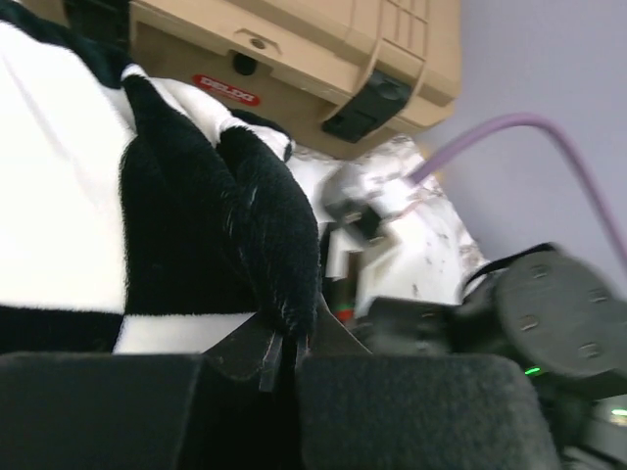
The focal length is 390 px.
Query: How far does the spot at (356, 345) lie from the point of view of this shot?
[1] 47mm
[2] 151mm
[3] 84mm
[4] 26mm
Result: 3
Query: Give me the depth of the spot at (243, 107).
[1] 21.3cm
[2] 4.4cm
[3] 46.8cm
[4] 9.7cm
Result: 3
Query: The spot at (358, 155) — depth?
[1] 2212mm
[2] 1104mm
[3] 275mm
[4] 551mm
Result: 4
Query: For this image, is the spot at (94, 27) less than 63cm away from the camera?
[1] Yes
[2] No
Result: 1
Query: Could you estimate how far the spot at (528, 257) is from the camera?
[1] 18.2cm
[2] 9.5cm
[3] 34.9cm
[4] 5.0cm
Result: 1
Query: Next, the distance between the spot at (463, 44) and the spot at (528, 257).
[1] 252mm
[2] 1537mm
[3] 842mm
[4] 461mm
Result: 4
